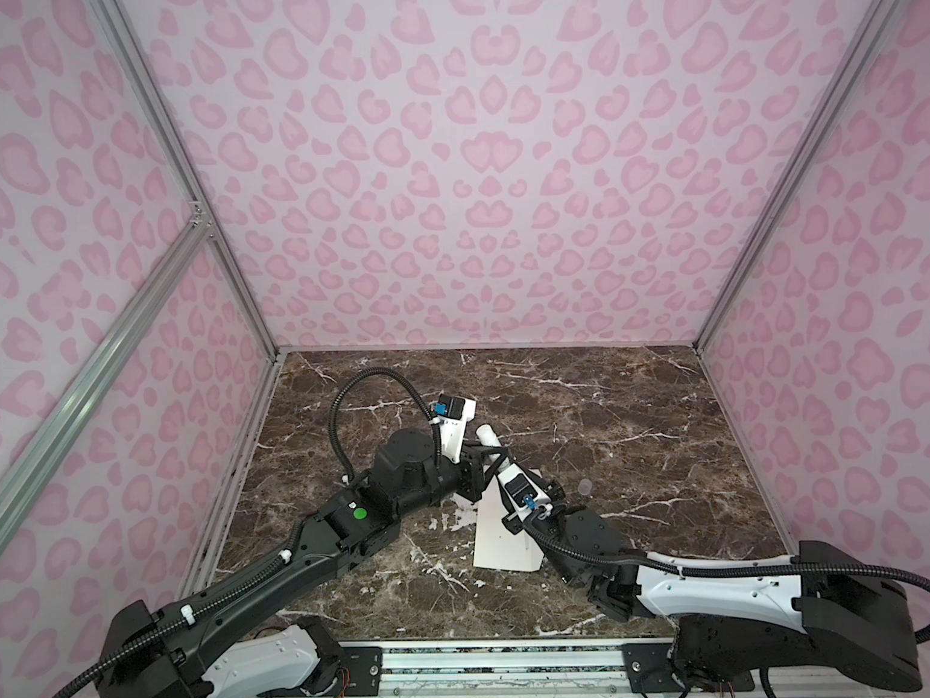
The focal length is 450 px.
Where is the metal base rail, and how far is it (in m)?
(584, 671), 0.758 m
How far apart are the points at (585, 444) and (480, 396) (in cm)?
27.6
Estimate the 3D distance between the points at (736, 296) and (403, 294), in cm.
82.3
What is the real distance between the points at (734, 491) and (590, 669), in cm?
48.4
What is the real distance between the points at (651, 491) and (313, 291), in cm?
91.9
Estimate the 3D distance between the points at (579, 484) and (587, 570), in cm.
37.4
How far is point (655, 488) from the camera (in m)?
0.96
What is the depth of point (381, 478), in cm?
54.3
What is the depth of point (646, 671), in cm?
74.3
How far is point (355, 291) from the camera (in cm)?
113.6
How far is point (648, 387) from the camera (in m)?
1.14
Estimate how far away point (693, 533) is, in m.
0.90
